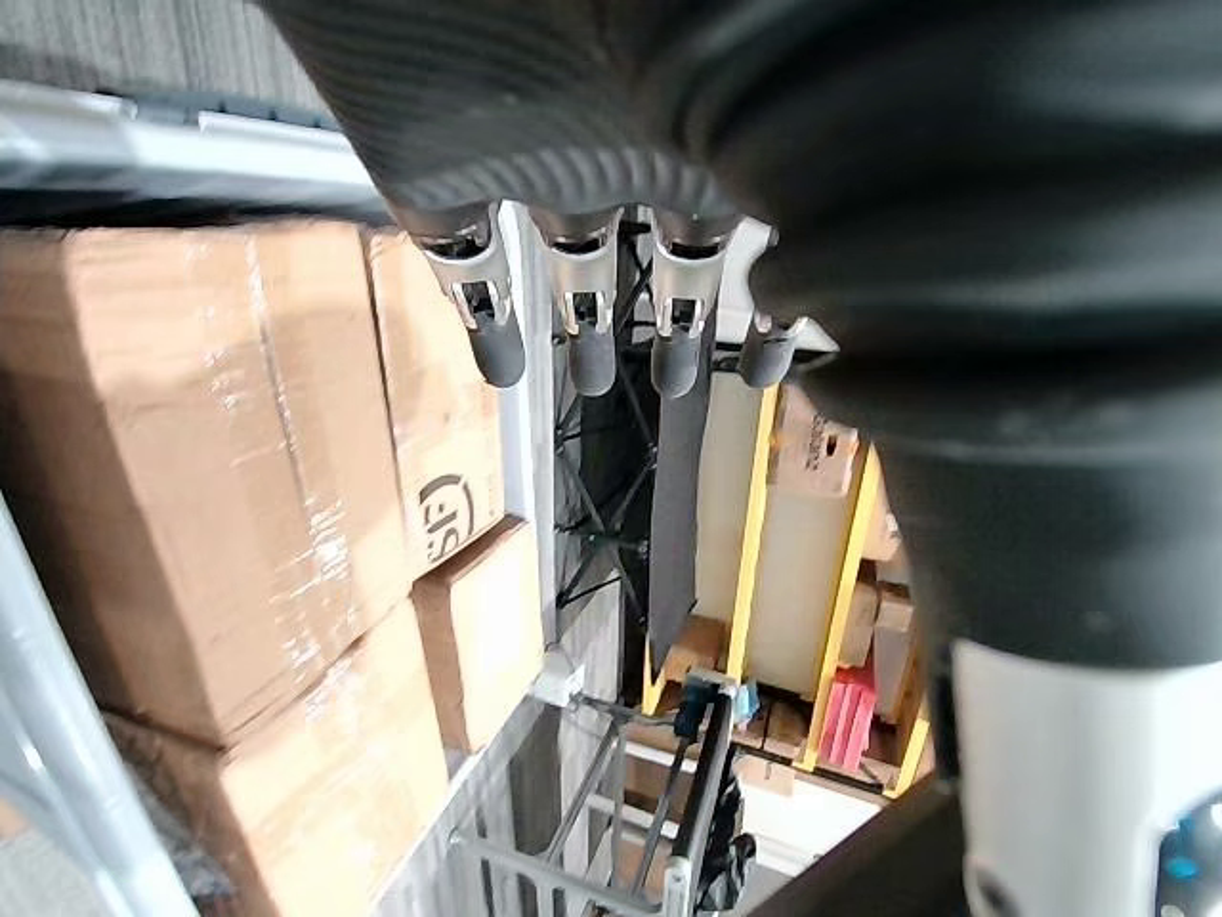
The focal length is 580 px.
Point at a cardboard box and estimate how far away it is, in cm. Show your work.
Location: (197, 463)
Edge pixels: (195, 229), (212, 743)
Span in the image = √((212 - 195)² + (743 - 229)²) = 514 px
Physical span ≈ 26.8 cm
Depth = focal length × physical span / span in the image = 580 × 26.8 / 514 = 30.2 cm
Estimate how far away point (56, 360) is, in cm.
23.1
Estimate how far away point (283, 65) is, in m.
0.800
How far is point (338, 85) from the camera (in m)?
0.067
